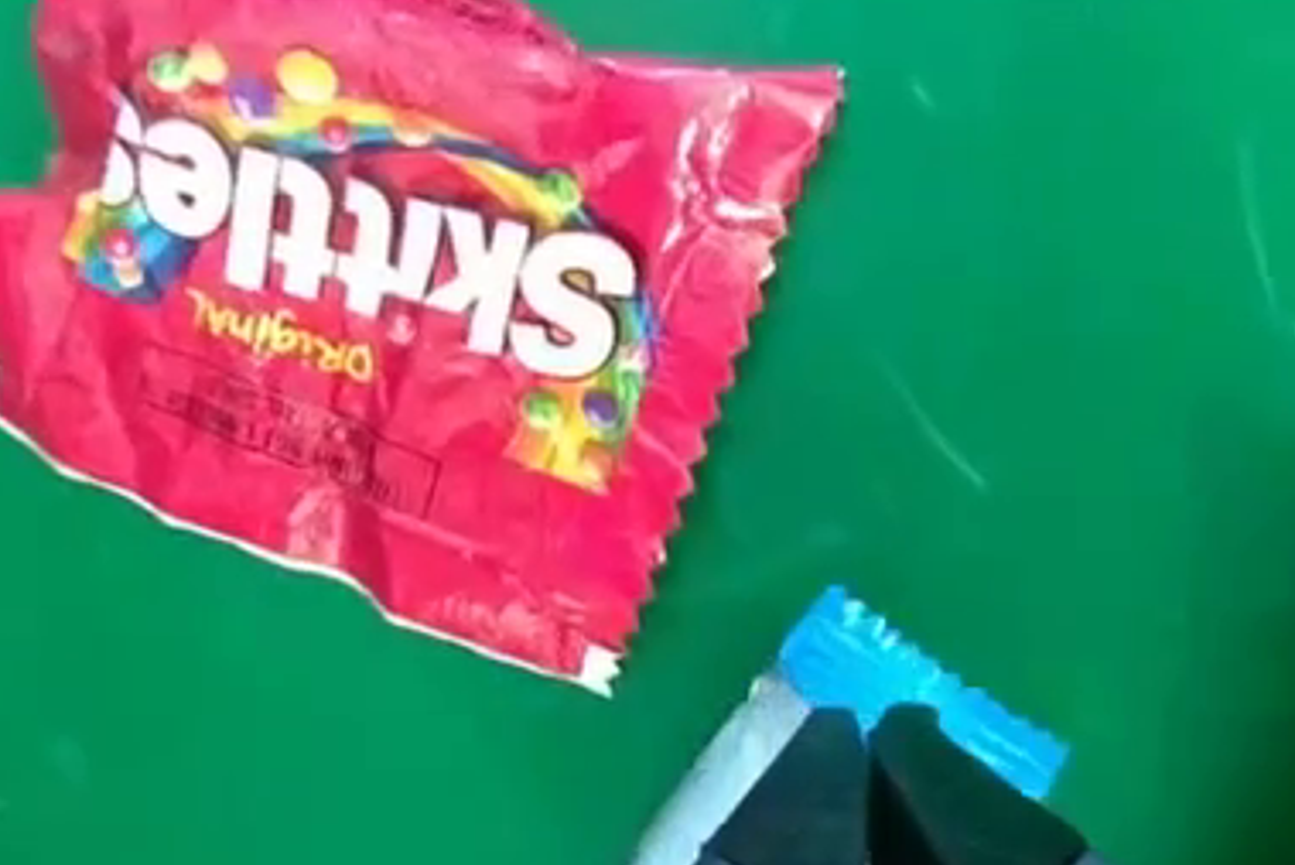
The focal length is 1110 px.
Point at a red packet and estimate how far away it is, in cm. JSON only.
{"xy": [363, 288], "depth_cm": 11.1}
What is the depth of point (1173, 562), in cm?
11.6
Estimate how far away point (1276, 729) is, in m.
0.118
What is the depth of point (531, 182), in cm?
10.8
